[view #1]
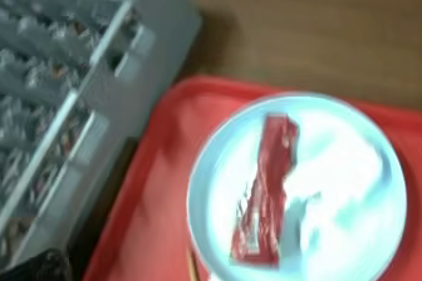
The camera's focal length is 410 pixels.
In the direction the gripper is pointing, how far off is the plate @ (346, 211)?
20.4 cm

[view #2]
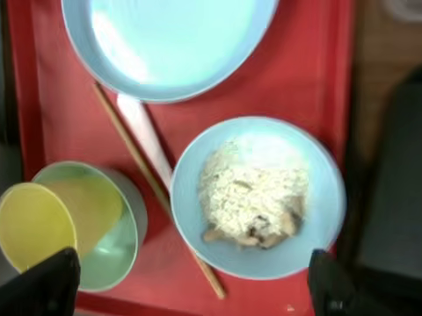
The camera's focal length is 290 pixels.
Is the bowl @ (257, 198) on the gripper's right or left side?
Right

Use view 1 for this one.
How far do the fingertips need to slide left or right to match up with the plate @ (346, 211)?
6.5 cm to the right

